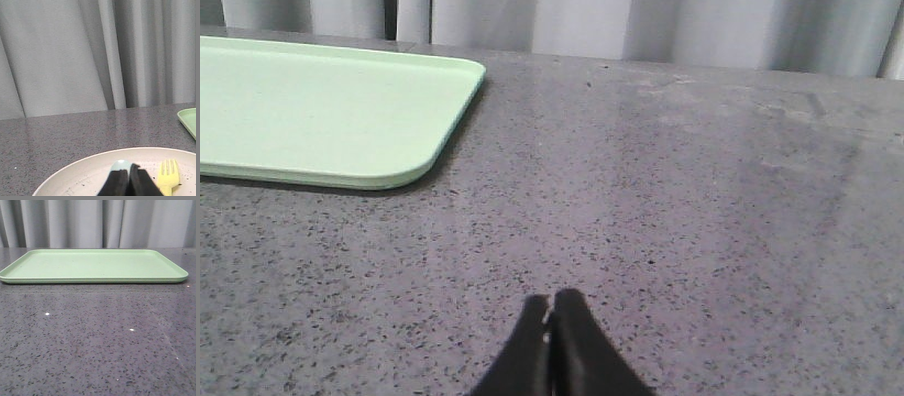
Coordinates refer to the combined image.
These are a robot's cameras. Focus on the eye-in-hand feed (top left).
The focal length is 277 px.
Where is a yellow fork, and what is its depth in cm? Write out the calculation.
Pixel: (168, 174)
Edge pixels: (157, 176), (179, 182)
Size in the image = sqrt((179 - 157)**2 + (182 - 176)**2) = 23 px
True size ~ 2.7 cm
Distance = focal length * true size / size in the image = 277 * 2.7 / 23 = 32.5 cm
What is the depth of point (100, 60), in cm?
62.2
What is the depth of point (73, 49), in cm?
59.9
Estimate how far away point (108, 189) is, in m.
0.097
